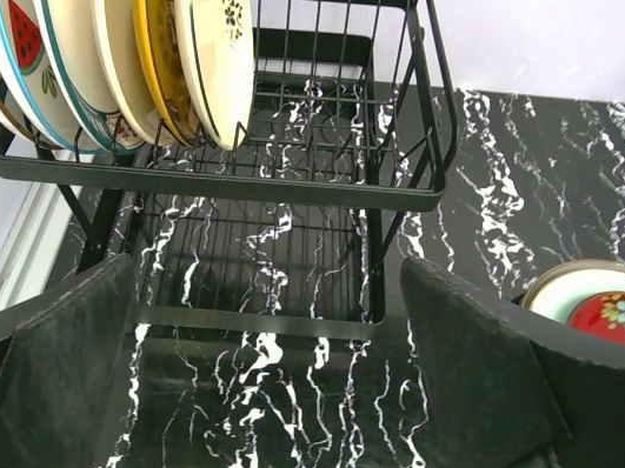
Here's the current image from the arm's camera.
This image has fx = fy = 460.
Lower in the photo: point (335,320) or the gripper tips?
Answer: Point (335,320) is lower in the photo.
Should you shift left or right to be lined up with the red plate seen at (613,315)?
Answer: Right, I think.
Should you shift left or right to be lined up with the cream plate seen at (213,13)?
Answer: Left, I think.
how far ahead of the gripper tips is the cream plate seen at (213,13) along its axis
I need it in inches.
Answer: About 9.3 inches.
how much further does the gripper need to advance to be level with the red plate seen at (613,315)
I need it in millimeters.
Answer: Approx. 129 millimeters.
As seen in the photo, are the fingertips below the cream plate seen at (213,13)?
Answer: Yes.
